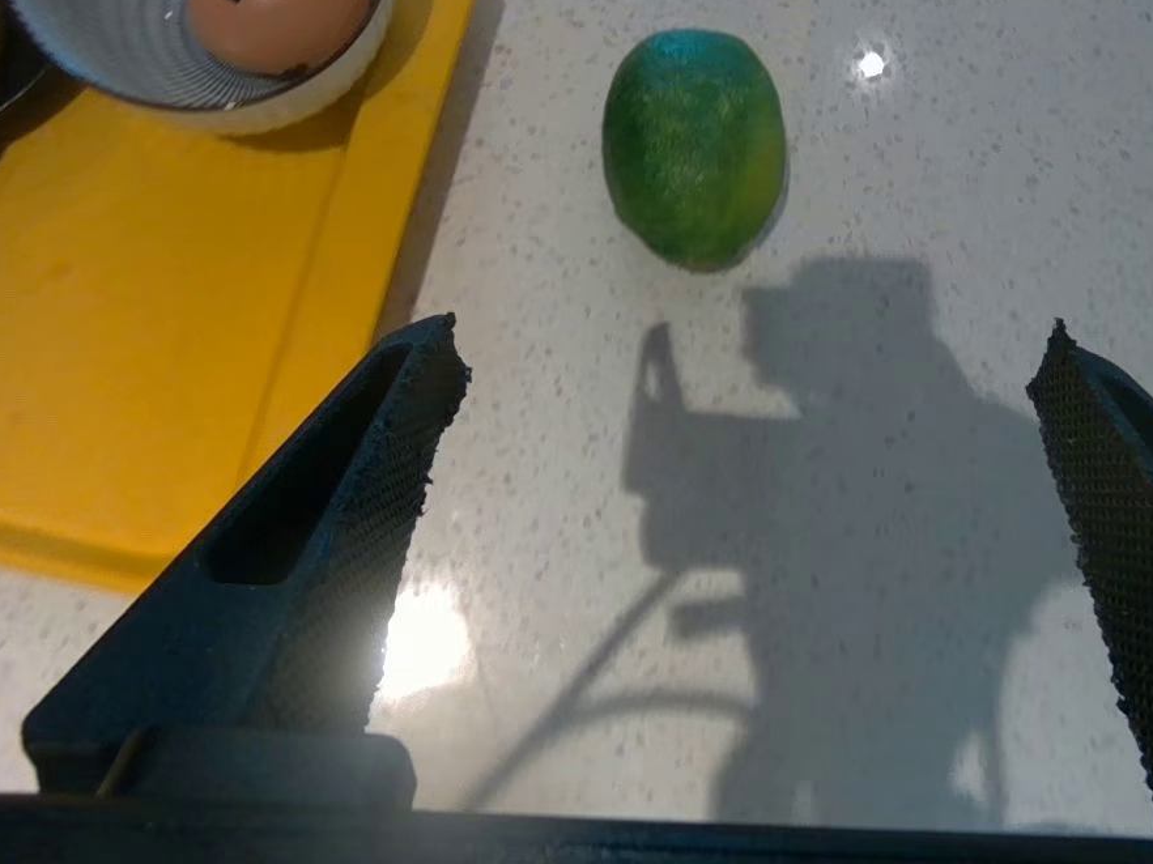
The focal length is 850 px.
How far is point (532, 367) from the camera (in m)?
0.318
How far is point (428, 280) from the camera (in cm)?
31.8
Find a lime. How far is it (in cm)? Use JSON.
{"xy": [692, 145], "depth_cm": 27.3}
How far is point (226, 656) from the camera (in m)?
0.070
